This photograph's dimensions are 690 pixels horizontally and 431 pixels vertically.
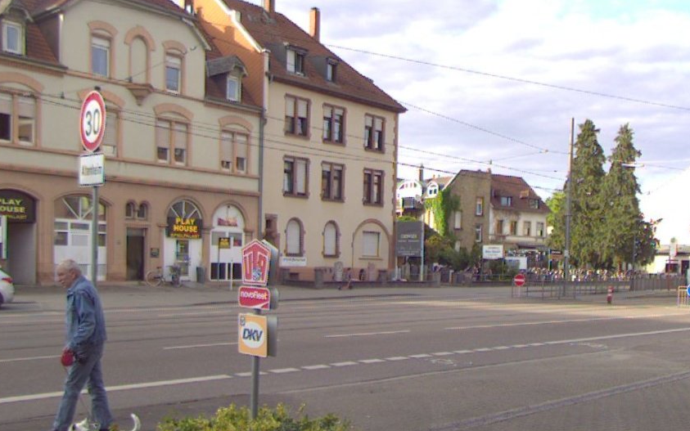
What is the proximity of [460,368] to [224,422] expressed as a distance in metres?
7.86

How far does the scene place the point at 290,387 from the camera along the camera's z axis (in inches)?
434

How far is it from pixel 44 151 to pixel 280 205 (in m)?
14.3

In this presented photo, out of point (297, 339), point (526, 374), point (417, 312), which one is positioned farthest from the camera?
point (417, 312)

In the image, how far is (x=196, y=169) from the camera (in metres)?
42.0

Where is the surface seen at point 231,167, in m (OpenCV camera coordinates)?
(-6.07, -2.43, 43.70)

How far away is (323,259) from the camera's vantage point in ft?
161

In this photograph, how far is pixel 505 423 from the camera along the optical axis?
858 centimetres

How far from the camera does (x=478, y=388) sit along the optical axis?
11040mm

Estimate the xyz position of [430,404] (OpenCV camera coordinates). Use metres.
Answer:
(1.07, 2.26, 9.81)

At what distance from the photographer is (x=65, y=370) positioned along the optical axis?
7467mm

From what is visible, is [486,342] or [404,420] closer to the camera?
[404,420]

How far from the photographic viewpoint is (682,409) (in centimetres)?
920

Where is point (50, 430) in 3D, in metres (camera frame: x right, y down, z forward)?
(-2.81, 1.98, 7.58)

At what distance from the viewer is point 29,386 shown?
35.0 ft

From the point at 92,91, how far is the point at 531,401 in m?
6.19

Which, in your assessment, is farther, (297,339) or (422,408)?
(297,339)

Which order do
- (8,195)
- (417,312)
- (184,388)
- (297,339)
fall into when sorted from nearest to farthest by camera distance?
(184,388), (297,339), (417,312), (8,195)

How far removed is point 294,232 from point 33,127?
16510 mm

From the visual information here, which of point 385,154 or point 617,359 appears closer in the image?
point 617,359

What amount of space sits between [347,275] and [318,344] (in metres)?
30.3

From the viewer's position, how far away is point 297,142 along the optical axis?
156 feet

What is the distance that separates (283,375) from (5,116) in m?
27.0
